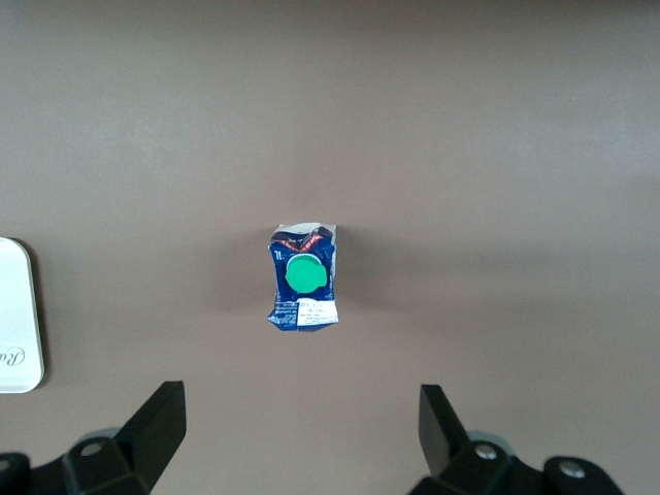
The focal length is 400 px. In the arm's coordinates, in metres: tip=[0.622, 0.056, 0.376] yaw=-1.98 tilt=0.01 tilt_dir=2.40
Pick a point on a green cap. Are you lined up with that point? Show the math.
Green cap: pixel (305, 275)
Where the gripper would land: (319, 290)
Offset right in the image ≈ -0.010 m
Offset up in the image ≈ 0.014 m
Image right, in the arm's axes = (cos(yaw), sin(yaw)) = (cos(-1.98), sin(-1.98)) = (-0.398, -0.917)
Image up, in the arm's axes = (-sin(yaw), cos(yaw)) = (0.917, -0.398)
Move = offset right * image right + offset up * image up = -0.010 * (-0.398, -0.917) + 0.014 * (0.917, -0.398) = (0.017, 0.004) m
Goal = tip + move = (0.622, 0.056) + (0.017, 0.004) = (0.639, 0.060) m
Length of the move = sqrt(0.017^2 + 0.004^2) = 0.017 m
Lined up (within 0.02 m)? 0.017 < 0.02, so yes
